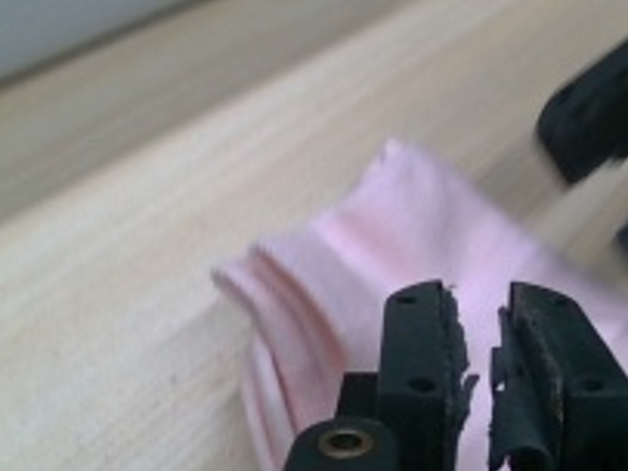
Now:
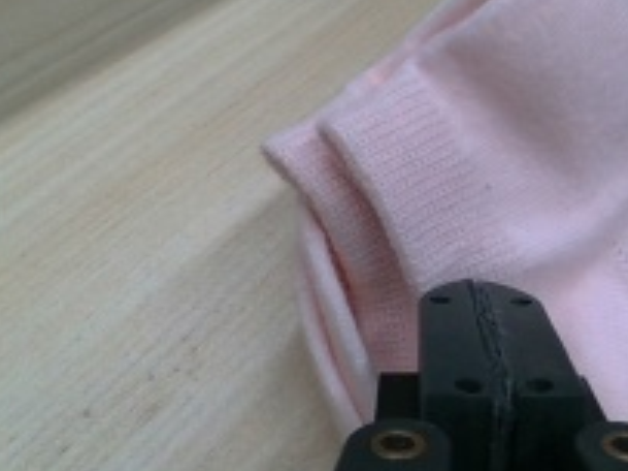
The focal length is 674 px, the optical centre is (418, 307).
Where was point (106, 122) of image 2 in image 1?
[191, 165]
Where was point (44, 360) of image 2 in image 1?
[143, 340]
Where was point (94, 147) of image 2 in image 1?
[181, 184]
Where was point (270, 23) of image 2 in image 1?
[319, 94]
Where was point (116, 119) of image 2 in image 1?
[198, 163]
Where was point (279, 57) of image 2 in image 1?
[324, 122]
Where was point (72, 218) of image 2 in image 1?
[165, 237]
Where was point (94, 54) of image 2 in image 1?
[182, 111]
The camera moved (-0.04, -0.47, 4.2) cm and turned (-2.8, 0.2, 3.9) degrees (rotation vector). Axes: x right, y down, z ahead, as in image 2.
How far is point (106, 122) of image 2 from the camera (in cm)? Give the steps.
Same point in image 1: (191, 165)
Lens distortion: small
Corrected for the turn = (191, 165) rotated by (2.8, -0.2, -3.9) degrees = (175, 146)
Parallax in x = 175 − 106 = 69 px
Pixels from centre = 175 − 418 = -243 px
Depth = (focal length × move right − pixels from centre × move ahead) / parallax = (674 × (-0.04) − (-243) × 4.2) / 69 = (-26.96 − (-1020.6)) / 69 = 993.64 / 69 = 14.4 cm
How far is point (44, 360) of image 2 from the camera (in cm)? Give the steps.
Same point in image 1: (143, 340)
Lens distortion: small
Corrected for the turn = (143, 340) rotated by (2.8, -0.2, -3.9) degrees = (143, 326)
Parallax in x = 143 − 44 = 99 px
Pixels from centre = 143 − 418 = -275 px
Depth = (focal length × move right − pixels from centre × move ahead) / parallax = (674 × (-0.04) − (-275) × 4.2) / 99 = (-26.96 − (-1155)) / 99 = 1128.04 / 99 = 11.4 cm
